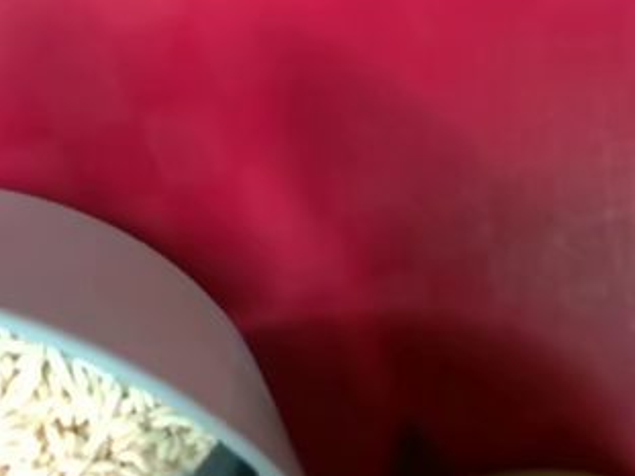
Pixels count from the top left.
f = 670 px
Work out how far the spot at 76,182 is from the spot at 476,170. (in millimeters) No need to be exact. Number only. 63
What's the spatial distance between the spot at 415,378 and the spot at 252,280, in millimeters? No need to be exact. Number only. 37
Depth reading at the spot at 415,378, in millimeters? No need to be exact. Number only. 123
Using depth, how far is the spot at 442,205 from the spot at 135,423, in millimeters? No need to be exact. Number only. 64
For this image, determine the depth of the spot at 227,425. (in millimeters) No need to be exact. Number only. 72
